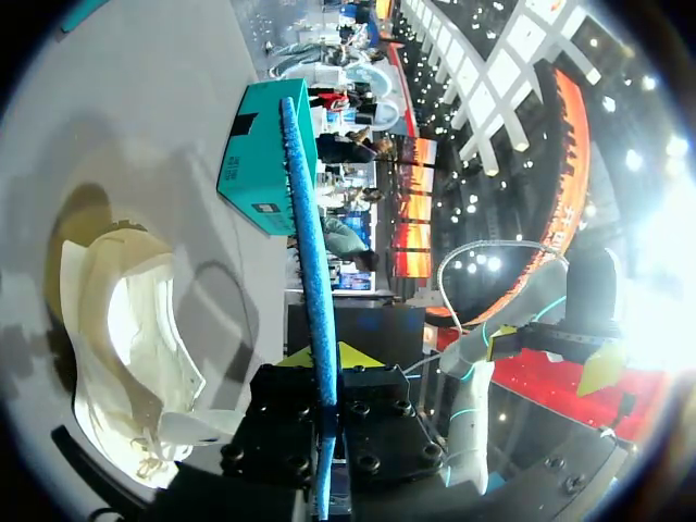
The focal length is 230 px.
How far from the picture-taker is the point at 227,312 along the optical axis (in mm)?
438

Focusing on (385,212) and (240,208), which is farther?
(385,212)

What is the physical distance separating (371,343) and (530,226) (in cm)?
435.5

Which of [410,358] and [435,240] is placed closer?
[410,358]

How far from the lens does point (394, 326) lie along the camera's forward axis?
7.274 feet

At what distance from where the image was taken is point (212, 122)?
313mm

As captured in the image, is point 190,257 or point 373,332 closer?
point 190,257

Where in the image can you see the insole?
(307,239)

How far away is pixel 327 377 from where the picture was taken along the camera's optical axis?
64 mm

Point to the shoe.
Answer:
[128, 353]

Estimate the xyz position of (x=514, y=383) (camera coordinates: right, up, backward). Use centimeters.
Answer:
(317.0, -224.4, -277.6)

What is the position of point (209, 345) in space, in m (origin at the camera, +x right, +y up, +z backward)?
(-0.237, -0.157, -0.351)

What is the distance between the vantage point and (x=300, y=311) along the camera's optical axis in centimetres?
243.7

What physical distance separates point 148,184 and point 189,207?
10.1cm

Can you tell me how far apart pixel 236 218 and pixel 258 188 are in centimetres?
13.4

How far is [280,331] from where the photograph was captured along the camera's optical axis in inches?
34.77

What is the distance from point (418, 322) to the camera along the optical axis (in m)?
2.228

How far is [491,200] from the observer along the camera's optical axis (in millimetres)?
4993

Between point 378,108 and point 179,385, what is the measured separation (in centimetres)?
716.6
